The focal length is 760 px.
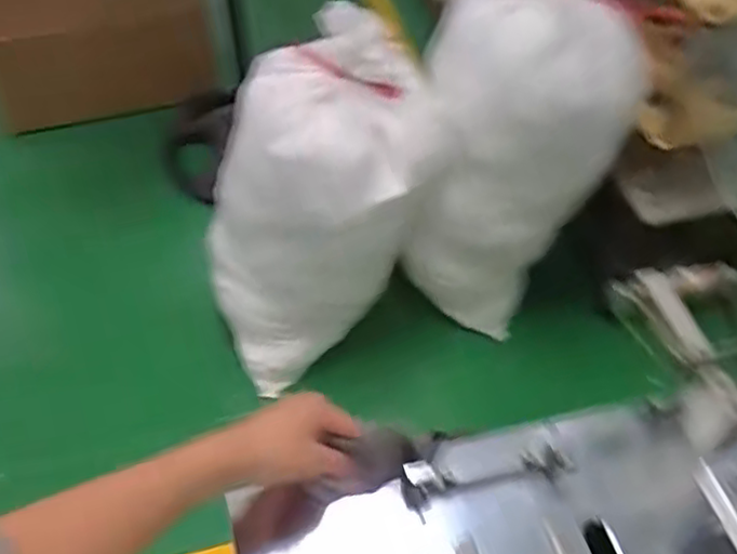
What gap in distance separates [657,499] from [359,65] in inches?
35.14

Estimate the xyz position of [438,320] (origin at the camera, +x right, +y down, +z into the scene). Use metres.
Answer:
(0.147, 0.093, 1.617)

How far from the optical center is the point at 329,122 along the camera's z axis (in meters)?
1.269

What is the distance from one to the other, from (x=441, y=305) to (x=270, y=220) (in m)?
0.418

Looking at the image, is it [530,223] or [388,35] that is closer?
[388,35]

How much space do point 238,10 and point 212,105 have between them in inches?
17.73

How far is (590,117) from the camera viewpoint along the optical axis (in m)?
1.354

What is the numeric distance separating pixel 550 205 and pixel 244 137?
59.0cm

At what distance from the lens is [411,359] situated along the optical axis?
1.665m

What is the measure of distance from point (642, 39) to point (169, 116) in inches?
54.09

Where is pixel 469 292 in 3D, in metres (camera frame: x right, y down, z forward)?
(0.211, 0.033, 1.606)

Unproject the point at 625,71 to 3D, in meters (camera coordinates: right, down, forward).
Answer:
(0.439, -0.351, 1.339)

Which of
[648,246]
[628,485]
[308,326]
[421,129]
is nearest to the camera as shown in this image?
[628,485]

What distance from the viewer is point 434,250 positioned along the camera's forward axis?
148.0 cm

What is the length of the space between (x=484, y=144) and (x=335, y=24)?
1.127 feet

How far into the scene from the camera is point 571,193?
1.468 meters

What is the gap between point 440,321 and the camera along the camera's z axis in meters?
1.620

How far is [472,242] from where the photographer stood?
1.487 m

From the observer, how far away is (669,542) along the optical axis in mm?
661

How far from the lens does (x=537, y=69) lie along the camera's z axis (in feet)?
4.312

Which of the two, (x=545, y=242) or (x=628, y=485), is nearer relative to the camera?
(x=628, y=485)

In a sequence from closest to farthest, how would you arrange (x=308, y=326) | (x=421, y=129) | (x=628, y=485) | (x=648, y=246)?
1. (x=628, y=485)
2. (x=421, y=129)
3. (x=648, y=246)
4. (x=308, y=326)

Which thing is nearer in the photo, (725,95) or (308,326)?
(725,95)
